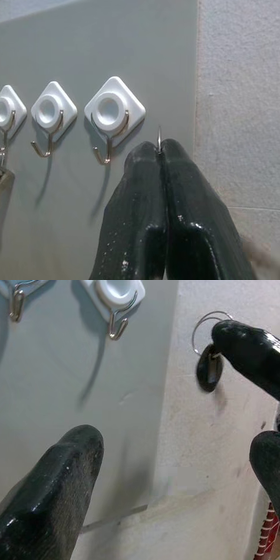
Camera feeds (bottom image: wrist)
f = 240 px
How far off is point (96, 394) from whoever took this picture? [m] About 0.189 metres.
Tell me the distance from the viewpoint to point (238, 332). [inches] About 5.6 inches.
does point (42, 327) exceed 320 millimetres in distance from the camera No.
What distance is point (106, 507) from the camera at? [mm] About 226 millimetres.
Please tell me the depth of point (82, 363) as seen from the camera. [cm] About 17.6 centimetres.
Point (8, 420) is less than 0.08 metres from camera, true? No.
